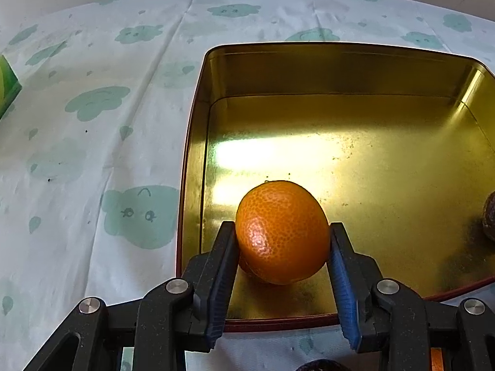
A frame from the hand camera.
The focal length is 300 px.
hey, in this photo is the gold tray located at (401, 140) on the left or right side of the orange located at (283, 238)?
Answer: Right.
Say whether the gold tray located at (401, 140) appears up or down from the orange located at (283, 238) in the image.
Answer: Up.
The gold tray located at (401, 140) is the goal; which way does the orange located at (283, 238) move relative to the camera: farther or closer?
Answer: Farther.
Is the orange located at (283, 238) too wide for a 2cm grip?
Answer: Yep.
